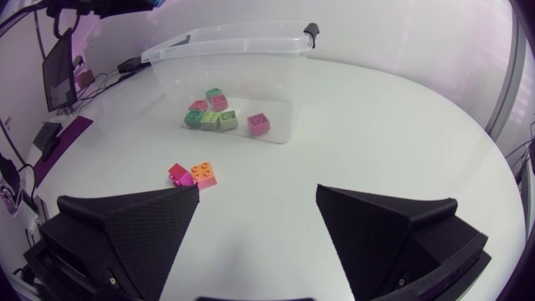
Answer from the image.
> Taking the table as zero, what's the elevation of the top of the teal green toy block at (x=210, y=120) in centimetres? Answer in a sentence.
It reaches 4.2 centimetres.
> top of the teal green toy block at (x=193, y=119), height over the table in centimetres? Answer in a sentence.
It reaches 4.3 centimetres.
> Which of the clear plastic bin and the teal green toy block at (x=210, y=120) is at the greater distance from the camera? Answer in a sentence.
The more distant is the teal green toy block.
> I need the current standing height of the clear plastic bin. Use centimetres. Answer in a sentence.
It's 17.9 centimetres tall.
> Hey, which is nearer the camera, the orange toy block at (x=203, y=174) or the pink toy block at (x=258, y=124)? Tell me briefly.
Looks like the orange toy block.
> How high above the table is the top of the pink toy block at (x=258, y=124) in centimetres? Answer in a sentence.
Its top is 5.1 centimetres up.
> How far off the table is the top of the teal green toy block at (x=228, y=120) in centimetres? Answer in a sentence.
It reaches 5.0 centimetres.
